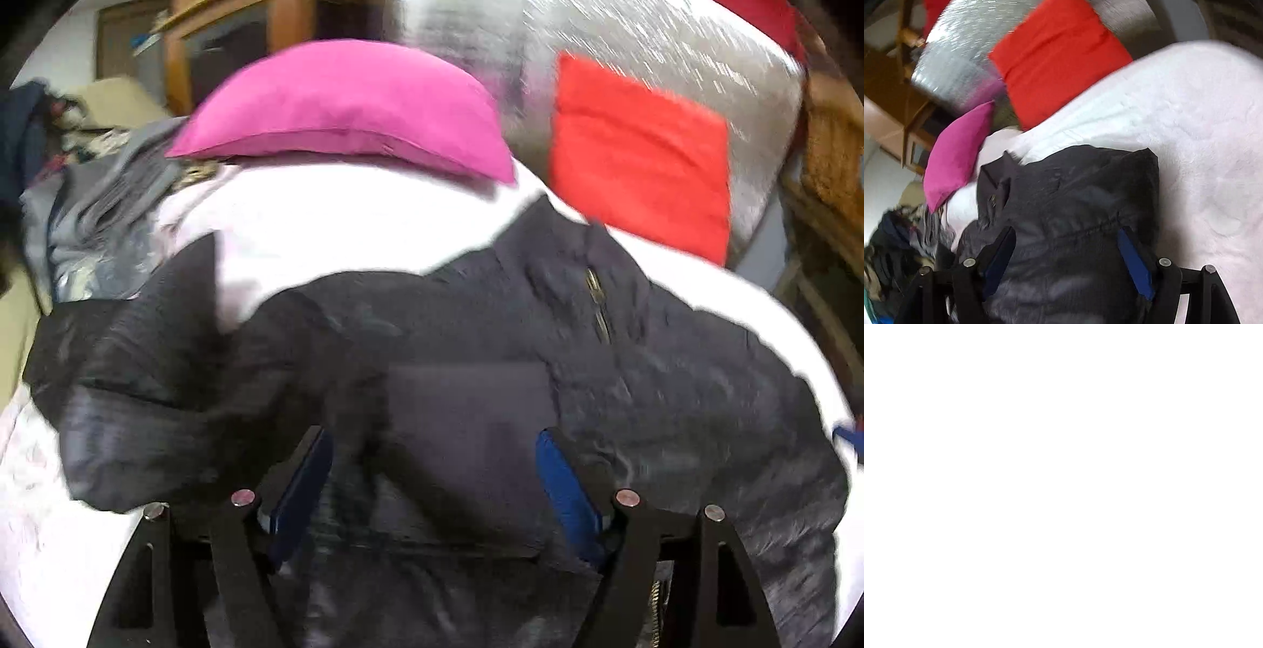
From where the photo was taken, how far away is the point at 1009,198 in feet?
0.978

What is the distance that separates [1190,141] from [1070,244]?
168 millimetres

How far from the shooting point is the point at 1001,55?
497mm

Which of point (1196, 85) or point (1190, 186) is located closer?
point (1190, 186)

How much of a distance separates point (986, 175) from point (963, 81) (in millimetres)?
530

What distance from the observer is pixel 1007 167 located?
1.152 ft

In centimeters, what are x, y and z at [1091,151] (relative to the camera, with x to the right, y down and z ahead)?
(3.4, -1.4, 21.1)

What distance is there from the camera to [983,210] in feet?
1.203

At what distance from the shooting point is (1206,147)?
0.130 meters

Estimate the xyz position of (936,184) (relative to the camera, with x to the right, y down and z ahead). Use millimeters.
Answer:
(-399, 57, 429)

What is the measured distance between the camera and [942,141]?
51.5 centimetres

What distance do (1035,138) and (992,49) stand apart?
1.457 feet

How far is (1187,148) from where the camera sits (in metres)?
0.148

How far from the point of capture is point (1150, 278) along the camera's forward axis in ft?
0.189

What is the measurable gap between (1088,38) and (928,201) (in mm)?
754

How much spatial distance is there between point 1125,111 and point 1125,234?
208 mm

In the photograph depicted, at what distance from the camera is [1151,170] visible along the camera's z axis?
0.145 m

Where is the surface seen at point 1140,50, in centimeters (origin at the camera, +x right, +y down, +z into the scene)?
(26.8, -40.6, 47.0)

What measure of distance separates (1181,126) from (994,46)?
0.662 metres

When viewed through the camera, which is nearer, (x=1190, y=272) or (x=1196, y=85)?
(x=1190, y=272)

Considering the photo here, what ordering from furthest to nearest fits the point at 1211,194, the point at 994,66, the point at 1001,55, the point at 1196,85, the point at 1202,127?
1. the point at 994,66
2. the point at 1001,55
3. the point at 1196,85
4. the point at 1202,127
5. the point at 1211,194

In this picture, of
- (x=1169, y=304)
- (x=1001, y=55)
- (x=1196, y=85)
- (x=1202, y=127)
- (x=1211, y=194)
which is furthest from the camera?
(x=1001, y=55)

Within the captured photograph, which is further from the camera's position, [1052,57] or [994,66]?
[994,66]
